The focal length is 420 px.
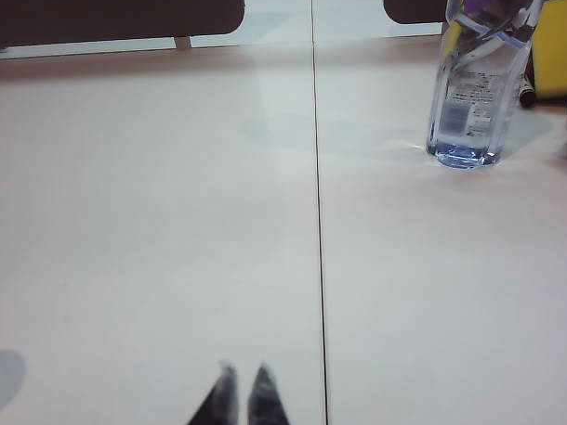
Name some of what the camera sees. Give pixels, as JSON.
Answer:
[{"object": "clear plastic water bottle", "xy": [476, 78]}]

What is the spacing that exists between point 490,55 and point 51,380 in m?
0.35

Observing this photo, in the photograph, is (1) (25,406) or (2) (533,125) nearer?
(1) (25,406)

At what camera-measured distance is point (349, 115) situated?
1.467ft

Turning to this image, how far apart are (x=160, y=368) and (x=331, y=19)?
26.58 inches

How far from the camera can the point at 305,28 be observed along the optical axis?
2.315 feet

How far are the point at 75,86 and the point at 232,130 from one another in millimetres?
268

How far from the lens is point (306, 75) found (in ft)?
1.78

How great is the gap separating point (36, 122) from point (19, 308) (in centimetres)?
29.1

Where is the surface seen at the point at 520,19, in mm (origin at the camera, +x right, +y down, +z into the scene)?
(160, -131, 285)

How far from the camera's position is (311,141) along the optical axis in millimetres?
409

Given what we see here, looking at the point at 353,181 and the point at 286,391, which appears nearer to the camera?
the point at 286,391

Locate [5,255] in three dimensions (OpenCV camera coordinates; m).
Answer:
(-0.200, 0.031, 0.307)

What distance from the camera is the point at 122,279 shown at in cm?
28.1

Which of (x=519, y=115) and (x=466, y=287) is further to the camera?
(x=519, y=115)

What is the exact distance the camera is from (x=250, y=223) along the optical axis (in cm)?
31.7

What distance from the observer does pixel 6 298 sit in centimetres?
27.5

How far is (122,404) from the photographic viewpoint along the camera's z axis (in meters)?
0.21
